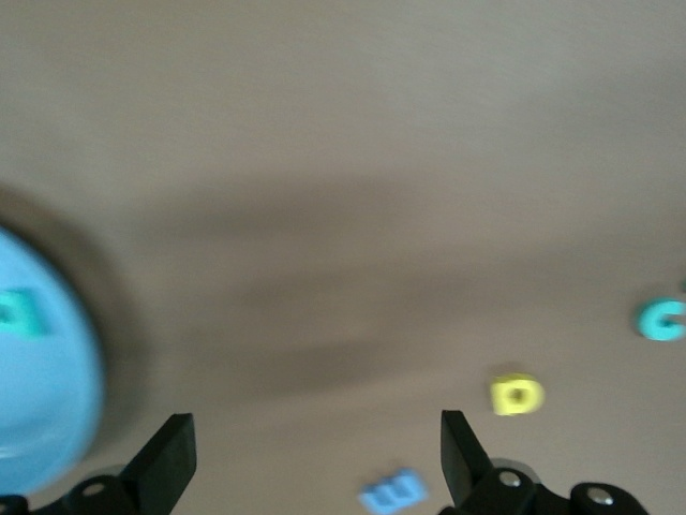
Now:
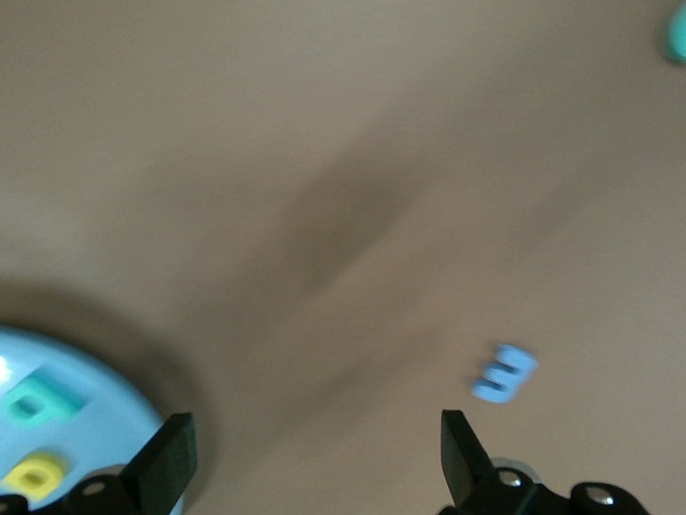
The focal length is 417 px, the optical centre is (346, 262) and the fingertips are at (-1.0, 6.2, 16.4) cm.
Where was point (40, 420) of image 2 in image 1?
[5, 329]
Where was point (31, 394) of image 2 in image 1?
[13, 306]
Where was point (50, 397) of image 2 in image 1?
[27, 316]
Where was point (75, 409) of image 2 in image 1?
[38, 334]
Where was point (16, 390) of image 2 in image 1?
[3, 296]
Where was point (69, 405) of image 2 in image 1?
[37, 327]
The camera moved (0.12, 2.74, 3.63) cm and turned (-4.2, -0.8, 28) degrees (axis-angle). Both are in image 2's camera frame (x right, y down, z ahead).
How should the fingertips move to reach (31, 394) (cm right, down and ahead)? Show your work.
In image 1: (13, 306)
Lens distortion: small
Without the rotation = (13, 306) rotated by (4.2, 0.8, -28) degrees = (79, 421)
Shift in x = 79 − 31 = 48 px
Pixels from centre = 79 − 346 = -267 px
Depth = (focal length × move right − pixels from centre × move ahead) ÷ shift = (417 × 0.12 − (-267) × 3.63) ÷ 48 = (50.04 − (-969.21)) ÷ 48 = 1019.25 ÷ 48 = 21.2 cm
Right of the camera ≈ -16.2 cm
Down from the camera ≈ 6.8 cm
From the fingertips = (right, down, depth) − fingertips = (-16.2, 6.8, 21.2) − (-1.0, 6.2, 16.4) = (-15.2, 0.6, 4.8) cm
Between the fingers? no
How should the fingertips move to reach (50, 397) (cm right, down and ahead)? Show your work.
In image 1: (27, 316)
Lens distortion: small
Without the rotation = (27, 316) rotated by (4.2, 0.8, -28) degrees = (95, 423)
Shift in x = 95 − 50 = 45 px
Pixels from centre = 95 − 346 = -251 px
Depth = (focal length × move right − pixels from centre × move ahead) ÷ shift = (417 × 0.12 − (-251) × 3.63) ÷ 45 = (50.04 − (-911.13)) ÷ 45 = 961.17 ÷ 45 = 21.4 cm
Right of the camera ≈ -15.4 cm
Down from the camera ≈ 7.0 cm
From the fingertips = (right, down, depth) − fingertips = (-15.4, 7.0, 21.4) − (-1.0, 6.2, 16.4) = (-14.4, 0.8, 5.0) cm
Between the fingers? no
